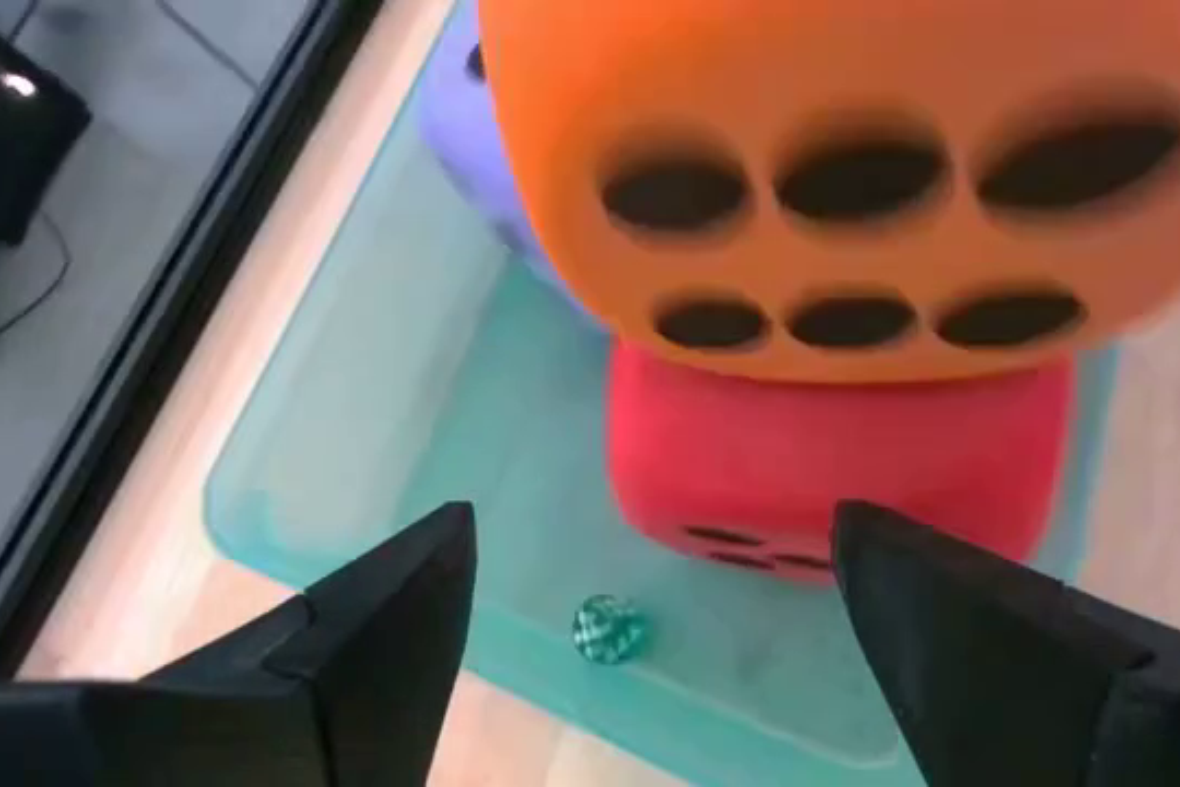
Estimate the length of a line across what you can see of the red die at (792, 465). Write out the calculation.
True span ≈ 7.4 cm
Edges: (608, 459), (1053, 475)
Span in the image = sqrt((1053 - 608)^2 + (475 - 459)^2) = 445 px
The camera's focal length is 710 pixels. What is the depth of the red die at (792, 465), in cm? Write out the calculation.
Distance = focal length * true span / span in the image = 710 * 7.4 / 445 = 11.8 cm
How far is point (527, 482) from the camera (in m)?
0.224
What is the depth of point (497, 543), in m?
0.221
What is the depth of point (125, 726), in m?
0.038
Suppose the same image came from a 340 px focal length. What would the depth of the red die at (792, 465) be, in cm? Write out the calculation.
Distance = focal length * true span / span in the image = 340 * 7.4 / 445 = 5.7 cm
